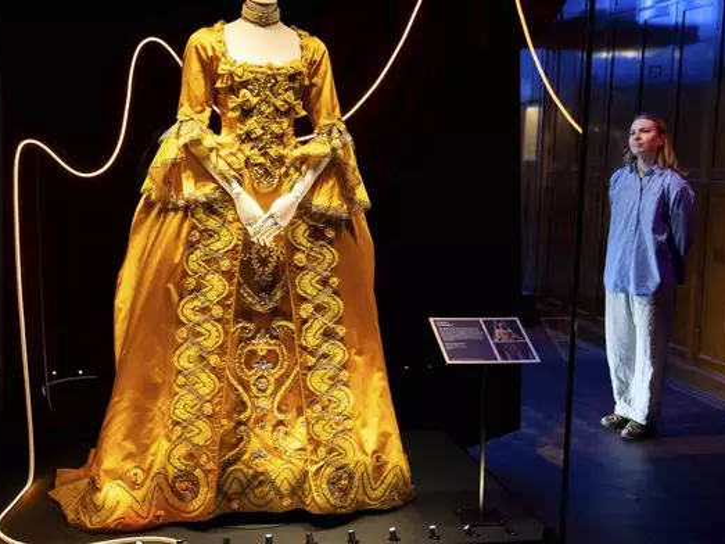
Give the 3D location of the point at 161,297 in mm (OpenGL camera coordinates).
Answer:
(-593, -76, -2904)

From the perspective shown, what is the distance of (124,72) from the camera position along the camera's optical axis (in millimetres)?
3396

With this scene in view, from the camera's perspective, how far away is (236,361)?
9.81ft

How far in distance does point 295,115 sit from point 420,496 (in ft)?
4.10

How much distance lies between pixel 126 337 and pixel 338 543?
86 centimetres

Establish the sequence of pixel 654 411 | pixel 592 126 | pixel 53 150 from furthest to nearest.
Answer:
1. pixel 592 126
2. pixel 654 411
3. pixel 53 150

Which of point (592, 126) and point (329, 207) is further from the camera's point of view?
point (592, 126)

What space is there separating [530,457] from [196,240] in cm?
160

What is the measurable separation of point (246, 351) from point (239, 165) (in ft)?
1.85

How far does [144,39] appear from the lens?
3.36 metres

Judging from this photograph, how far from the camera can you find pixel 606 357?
4398mm

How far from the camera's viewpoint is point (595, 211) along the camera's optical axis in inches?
202

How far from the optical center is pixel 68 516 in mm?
2843

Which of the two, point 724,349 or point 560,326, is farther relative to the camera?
point 724,349

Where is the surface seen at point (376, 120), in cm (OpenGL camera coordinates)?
(5, 56, -362)

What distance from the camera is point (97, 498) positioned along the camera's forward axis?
2.79 meters

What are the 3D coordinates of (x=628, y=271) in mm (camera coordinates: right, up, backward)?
(1095, 3, -4055)

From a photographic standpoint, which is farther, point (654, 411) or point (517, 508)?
point (654, 411)

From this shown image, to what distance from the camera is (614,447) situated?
156 inches

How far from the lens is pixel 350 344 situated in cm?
304

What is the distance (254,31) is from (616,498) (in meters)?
1.99

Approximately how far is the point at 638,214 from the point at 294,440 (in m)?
1.84

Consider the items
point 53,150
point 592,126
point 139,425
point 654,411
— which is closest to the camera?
point 139,425
